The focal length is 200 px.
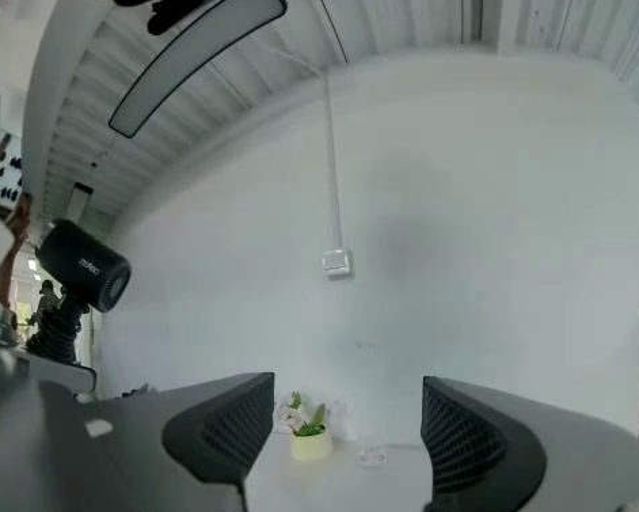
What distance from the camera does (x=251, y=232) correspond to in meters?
0.897

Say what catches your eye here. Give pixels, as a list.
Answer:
- dryer [83,269]

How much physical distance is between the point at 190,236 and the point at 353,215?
0.967 metres

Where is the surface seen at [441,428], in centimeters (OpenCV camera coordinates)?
(4.7, 6.9, 5.6)

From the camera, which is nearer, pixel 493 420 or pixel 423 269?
pixel 493 420

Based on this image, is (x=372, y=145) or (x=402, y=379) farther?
(x=372, y=145)

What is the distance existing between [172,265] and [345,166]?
113.8 centimetres

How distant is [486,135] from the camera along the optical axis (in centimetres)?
56.0

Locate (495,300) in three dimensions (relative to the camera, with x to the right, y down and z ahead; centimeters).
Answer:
(49.2, 11.9, 43.9)

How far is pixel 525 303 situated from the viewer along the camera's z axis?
39.5cm

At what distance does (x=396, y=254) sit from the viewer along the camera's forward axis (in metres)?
0.604

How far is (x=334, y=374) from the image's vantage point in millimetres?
584

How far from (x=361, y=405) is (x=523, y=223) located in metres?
0.762

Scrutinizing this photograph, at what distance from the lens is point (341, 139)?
825mm

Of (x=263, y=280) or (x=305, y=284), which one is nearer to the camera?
(x=305, y=284)

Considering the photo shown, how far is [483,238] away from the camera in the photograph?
1.632 feet

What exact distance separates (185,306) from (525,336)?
143.9cm

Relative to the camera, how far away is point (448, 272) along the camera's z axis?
1.712 feet
